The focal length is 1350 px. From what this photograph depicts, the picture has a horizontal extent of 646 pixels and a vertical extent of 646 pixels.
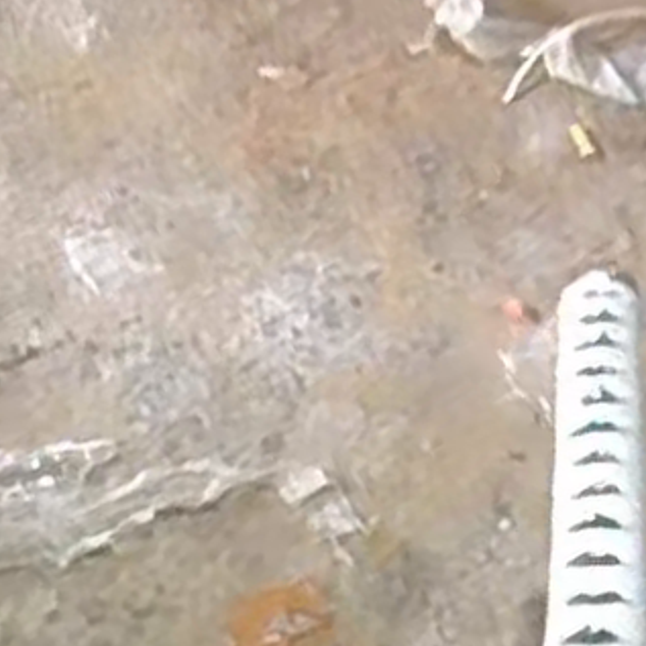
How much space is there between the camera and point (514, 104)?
1098 millimetres

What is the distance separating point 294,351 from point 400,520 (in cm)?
14.5

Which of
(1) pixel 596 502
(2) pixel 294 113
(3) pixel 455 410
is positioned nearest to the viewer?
(1) pixel 596 502

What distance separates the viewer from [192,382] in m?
0.895

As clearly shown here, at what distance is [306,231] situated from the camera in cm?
99.2

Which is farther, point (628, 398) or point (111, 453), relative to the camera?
point (111, 453)

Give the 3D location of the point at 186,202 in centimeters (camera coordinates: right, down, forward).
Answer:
(-10.1, -8.9, 99.8)

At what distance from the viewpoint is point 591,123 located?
1.095 metres

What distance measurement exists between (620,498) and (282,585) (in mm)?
327

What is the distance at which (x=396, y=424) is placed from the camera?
2.925ft

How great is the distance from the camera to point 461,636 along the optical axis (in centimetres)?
79.9

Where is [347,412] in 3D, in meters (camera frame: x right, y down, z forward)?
(0.016, 0.059, 0.895)

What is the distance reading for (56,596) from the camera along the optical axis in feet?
2.589

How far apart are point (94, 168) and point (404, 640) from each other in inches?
16.90

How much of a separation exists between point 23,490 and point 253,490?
141 mm

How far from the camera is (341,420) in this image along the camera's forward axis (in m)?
0.891

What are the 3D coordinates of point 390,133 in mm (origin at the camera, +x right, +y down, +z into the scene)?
(53, -150, 1067)

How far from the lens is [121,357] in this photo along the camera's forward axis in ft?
2.953

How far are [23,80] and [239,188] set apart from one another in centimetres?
20.4

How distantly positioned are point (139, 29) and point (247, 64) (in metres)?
0.099

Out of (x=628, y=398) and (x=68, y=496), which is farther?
(x=68, y=496)

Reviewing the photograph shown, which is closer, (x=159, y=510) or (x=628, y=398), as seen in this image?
(x=628, y=398)

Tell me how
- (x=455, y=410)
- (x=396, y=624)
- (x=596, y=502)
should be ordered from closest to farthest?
(x=596, y=502) < (x=396, y=624) < (x=455, y=410)
